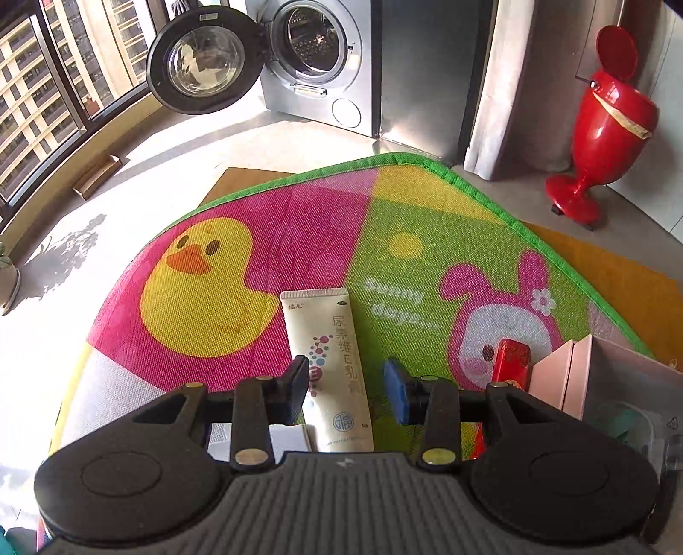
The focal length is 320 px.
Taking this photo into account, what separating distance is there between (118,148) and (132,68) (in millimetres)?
599

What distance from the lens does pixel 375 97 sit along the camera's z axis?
100.0cm

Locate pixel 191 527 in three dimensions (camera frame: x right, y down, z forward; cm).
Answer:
(-2.4, 3.8, 3.5)

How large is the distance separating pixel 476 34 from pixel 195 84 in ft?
3.74

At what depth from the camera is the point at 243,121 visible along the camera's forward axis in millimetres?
1323

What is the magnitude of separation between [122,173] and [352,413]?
167.2cm

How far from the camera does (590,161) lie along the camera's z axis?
2.345ft

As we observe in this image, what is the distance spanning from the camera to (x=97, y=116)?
1206 millimetres

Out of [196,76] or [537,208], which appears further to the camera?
[196,76]

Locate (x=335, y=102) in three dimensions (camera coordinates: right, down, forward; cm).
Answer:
(-4.0, -73.2, 109.8)

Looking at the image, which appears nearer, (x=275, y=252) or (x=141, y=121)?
(x=275, y=252)

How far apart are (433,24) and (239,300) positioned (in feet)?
3.14

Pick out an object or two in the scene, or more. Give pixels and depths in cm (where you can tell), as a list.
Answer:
- pink box (576, 376): 12.1 cm
- red lighter (510, 363): 18.1 cm
- open washing machine (256, 56): 102.9 cm
- red bin (606, 124)
- cream tube (331, 367): 17.8 cm

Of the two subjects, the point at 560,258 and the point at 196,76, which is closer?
the point at 560,258

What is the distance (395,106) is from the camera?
3.297 ft

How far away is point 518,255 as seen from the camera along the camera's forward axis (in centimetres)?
22.7

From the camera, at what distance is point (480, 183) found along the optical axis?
101.1 cm

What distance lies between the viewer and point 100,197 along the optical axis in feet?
3.81
